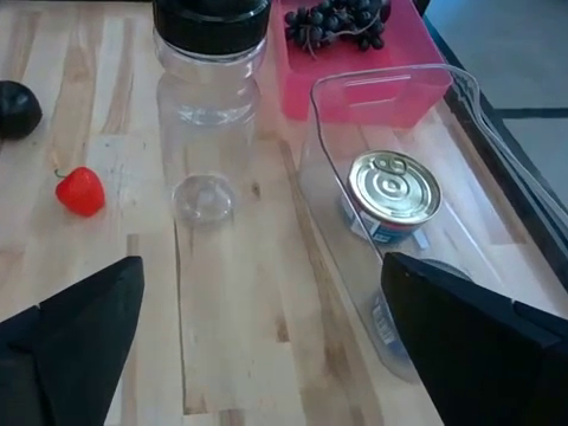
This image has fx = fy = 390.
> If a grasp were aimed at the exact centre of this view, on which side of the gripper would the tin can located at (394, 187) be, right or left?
Right
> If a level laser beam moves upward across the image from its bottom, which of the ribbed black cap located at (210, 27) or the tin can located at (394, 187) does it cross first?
The tin can
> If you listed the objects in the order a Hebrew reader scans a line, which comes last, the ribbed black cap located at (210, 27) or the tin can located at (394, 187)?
The ribbed black cap
